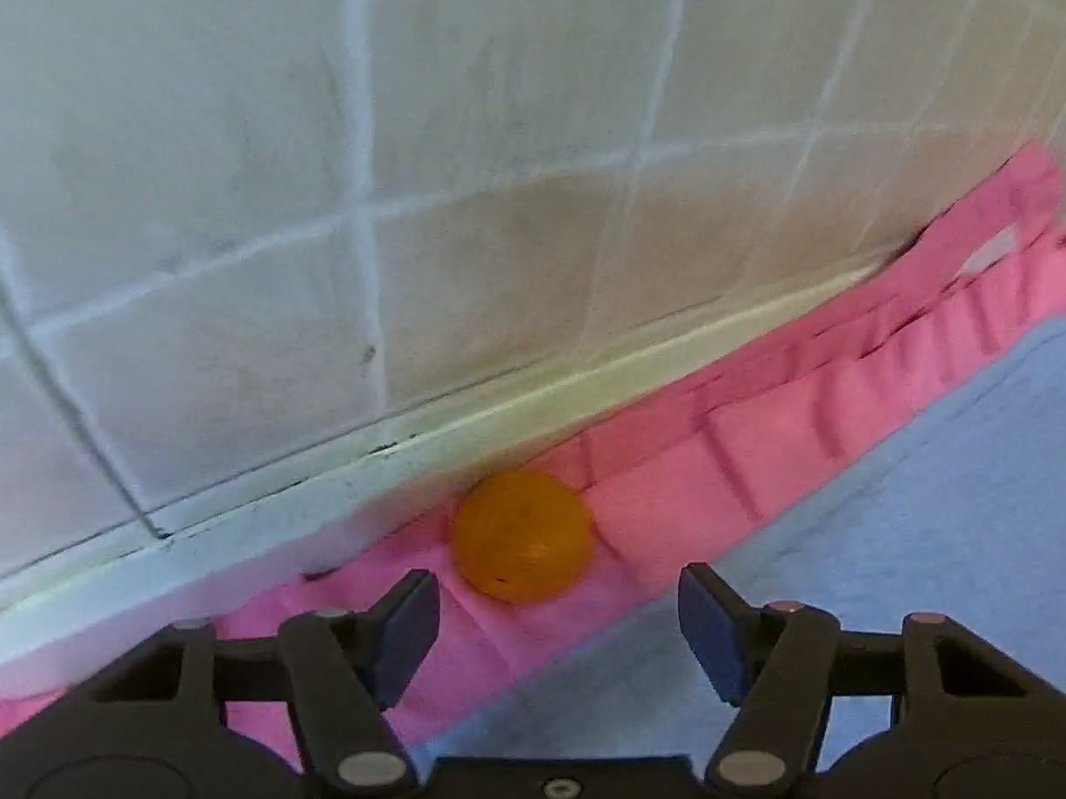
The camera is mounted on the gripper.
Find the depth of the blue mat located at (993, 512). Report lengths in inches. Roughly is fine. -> 9 in.
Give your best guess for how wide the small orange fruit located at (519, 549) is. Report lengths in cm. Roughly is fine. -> 4 cm.
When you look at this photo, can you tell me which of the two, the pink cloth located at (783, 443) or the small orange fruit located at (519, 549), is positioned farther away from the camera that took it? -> The pink cloth.
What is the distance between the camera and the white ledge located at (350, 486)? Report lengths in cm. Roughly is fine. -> 19 cm.
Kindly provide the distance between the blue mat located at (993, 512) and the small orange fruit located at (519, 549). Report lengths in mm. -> 210 mm.
